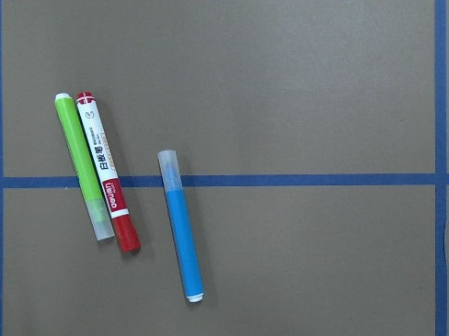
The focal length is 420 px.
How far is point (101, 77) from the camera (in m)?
0.38
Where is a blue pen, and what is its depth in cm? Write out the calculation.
Pixel: (182, 235)
Endpoints: (166, 150), (196, 302)
Apparent size = sqrt((196 - 166)^2 + (302 - 150)^2) = 155 px
True size ≈ 13.4 cm
Depth = focal length * true size / apparent size = 420 * 13.4 / 155 = 36.3 cm
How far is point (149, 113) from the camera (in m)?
0.38
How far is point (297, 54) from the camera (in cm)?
37.5
